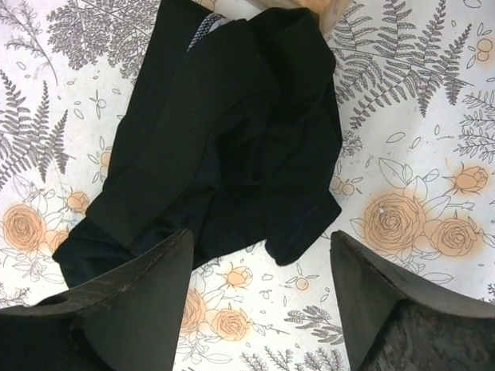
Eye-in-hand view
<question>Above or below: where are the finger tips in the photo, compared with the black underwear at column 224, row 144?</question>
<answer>Below.</answer>
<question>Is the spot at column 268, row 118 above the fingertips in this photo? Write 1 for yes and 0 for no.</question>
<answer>1.</answer>
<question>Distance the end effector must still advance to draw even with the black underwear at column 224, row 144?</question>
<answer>0.072 m.</answer>
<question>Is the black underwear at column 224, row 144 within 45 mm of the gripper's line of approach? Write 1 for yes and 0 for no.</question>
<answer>1</answer>
